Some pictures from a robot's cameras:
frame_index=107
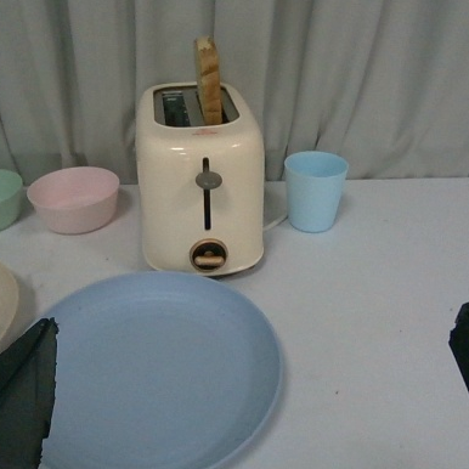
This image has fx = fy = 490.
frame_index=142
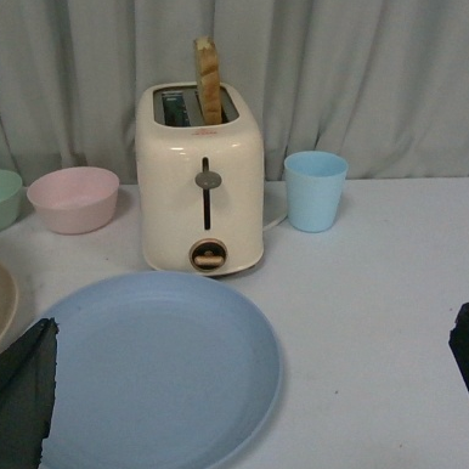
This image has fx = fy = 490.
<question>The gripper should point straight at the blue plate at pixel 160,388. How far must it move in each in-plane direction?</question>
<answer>Left 38 millimeters and down 264 millimeters.</answer>
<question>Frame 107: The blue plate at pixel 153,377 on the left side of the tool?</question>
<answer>Yes.</answer>
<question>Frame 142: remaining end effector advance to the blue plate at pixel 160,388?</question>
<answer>204 millimeters.</answer>
